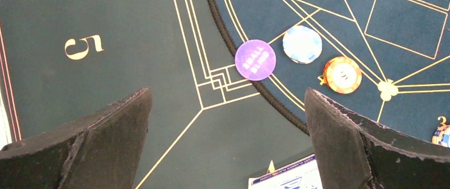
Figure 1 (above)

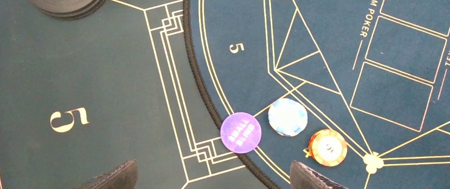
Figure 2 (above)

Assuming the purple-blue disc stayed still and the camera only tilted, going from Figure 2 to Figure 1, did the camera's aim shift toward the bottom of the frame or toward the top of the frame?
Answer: toward the bottom of the frame
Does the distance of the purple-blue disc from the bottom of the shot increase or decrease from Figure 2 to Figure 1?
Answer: increase
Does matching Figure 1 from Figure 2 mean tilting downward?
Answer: yes
